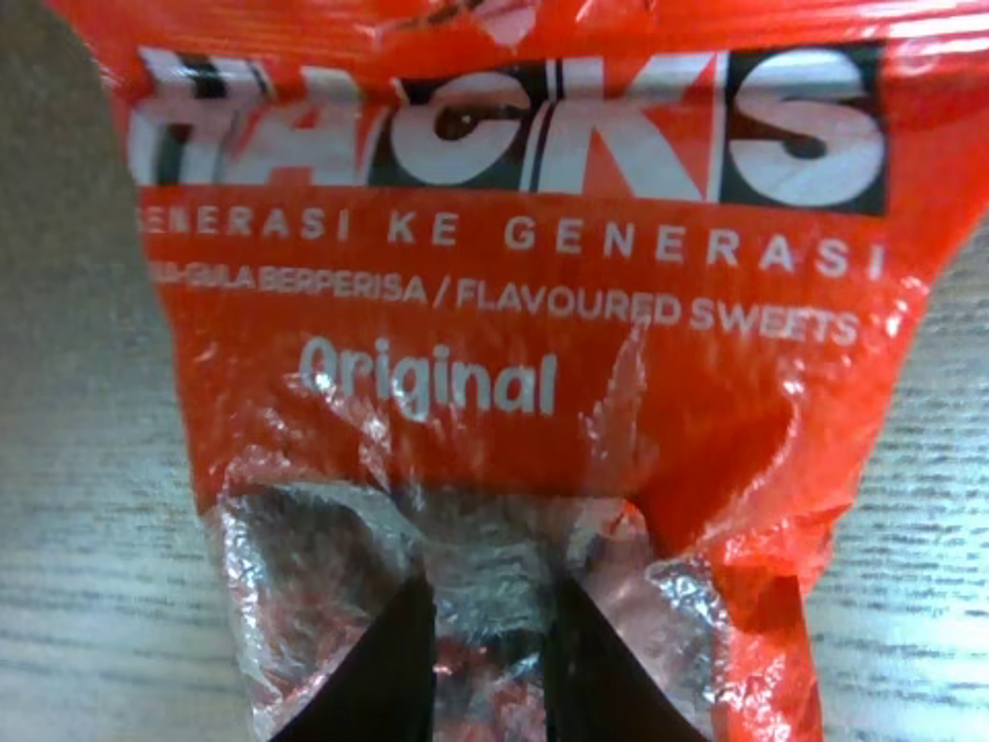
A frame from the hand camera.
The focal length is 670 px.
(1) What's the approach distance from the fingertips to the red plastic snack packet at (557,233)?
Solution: Approx. 0.8 centimetres.
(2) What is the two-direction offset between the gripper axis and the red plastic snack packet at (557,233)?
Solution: 0.8 centimetres right; 5.3 centimetres up.
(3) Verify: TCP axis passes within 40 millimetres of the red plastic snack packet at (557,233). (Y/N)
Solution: N
